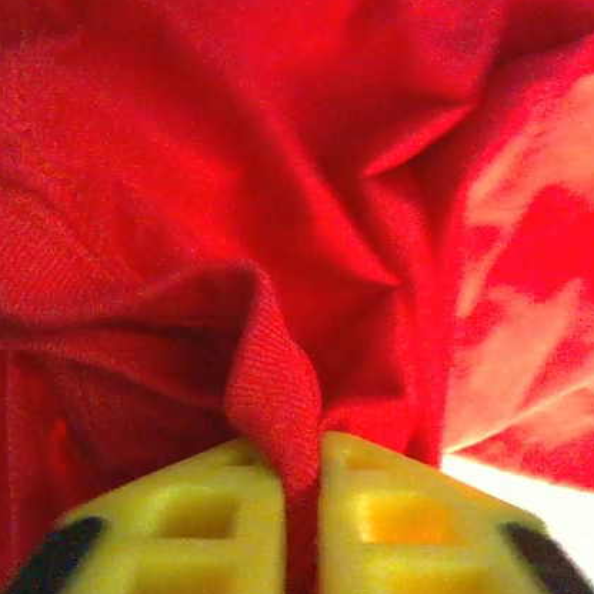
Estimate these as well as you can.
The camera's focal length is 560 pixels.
The distance from the fingertips to the red cloth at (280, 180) is 0.072 m.
